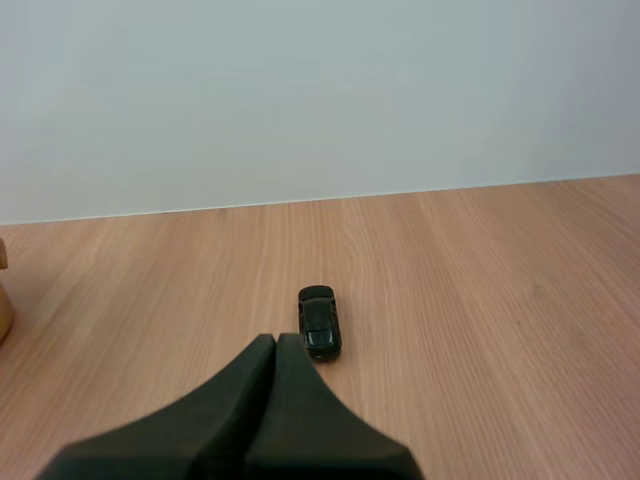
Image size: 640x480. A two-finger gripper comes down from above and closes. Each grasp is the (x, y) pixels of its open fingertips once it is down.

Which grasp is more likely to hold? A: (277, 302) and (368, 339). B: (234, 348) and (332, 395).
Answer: A

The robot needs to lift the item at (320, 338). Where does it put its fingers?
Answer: [[285, 329], [353, 321]]

